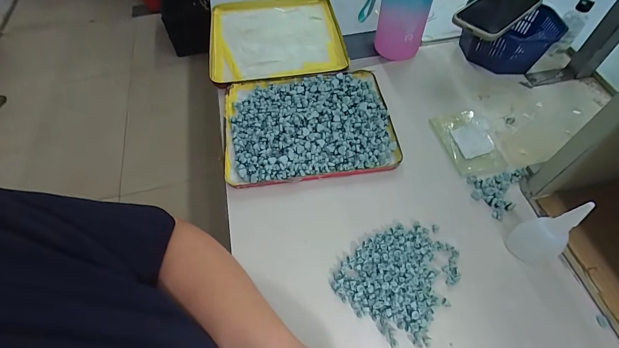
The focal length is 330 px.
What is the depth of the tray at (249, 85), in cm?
49.4
